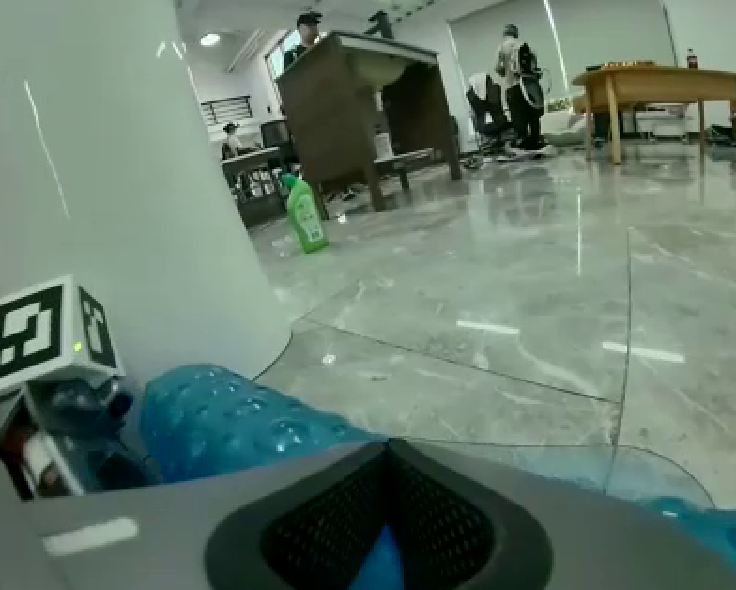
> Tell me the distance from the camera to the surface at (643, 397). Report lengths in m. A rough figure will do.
Approximately 0.14 m.
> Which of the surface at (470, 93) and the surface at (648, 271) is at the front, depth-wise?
Looks like the surface at (648, 271).
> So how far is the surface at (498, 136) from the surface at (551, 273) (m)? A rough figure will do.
My estimate is 4.39 m.
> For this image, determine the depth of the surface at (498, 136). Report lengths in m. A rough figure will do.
3.65 m from the camera.
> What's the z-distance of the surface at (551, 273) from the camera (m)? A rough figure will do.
Around 0.33 m.
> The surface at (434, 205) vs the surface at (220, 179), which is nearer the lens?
The surface at (220, 179) is nearer.
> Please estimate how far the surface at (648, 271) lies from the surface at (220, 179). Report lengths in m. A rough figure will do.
approx 0.52 m
